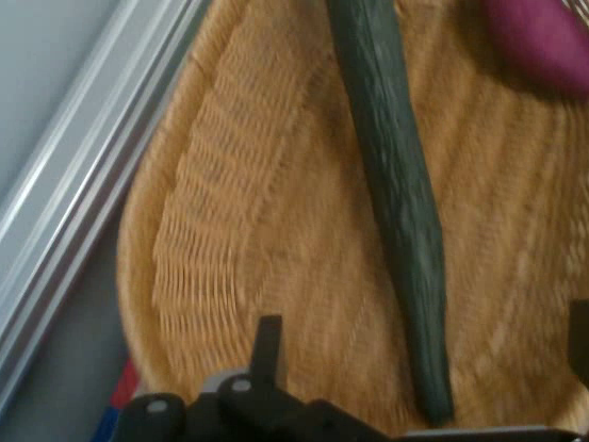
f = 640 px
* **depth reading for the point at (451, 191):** 384 mm
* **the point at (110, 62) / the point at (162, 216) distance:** 240 mm
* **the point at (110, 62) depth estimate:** 556 mm
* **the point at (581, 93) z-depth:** 372 mm
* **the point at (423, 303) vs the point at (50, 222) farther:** the point at (50, 222)
